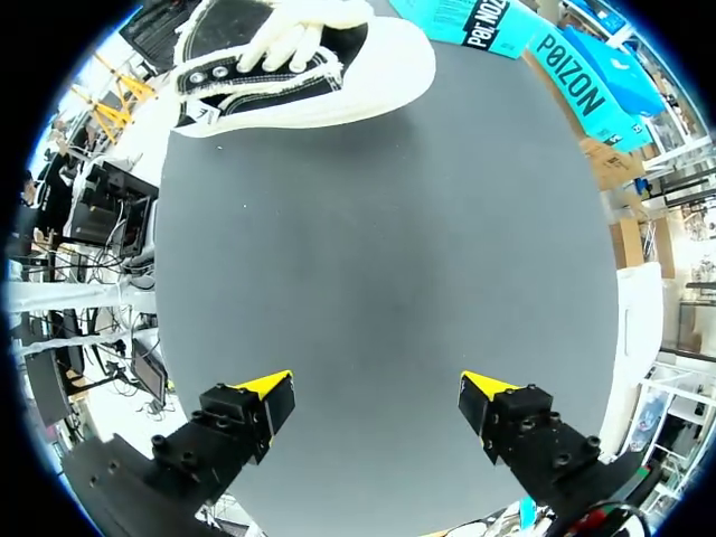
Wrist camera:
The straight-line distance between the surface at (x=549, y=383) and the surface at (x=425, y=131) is 35.2 centimetres.
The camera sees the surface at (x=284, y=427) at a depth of 21.0 centimetres.
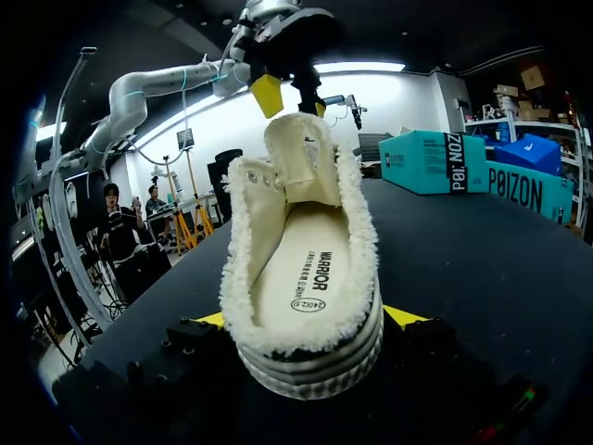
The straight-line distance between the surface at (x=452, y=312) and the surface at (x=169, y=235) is 425.9 centimetres.
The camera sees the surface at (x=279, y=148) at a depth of 15.7 centimetres.
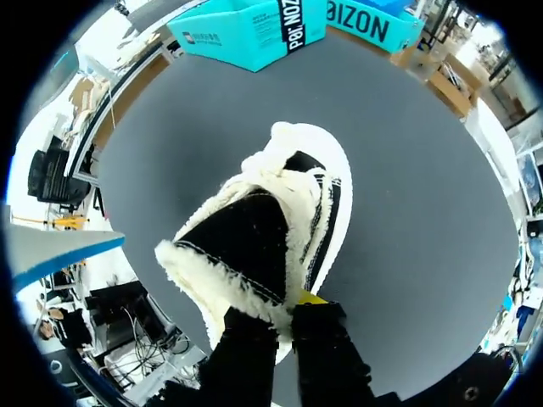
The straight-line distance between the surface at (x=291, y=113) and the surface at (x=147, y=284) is 38.1 centimetres.
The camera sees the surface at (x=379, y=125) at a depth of 22.1 centimetres.
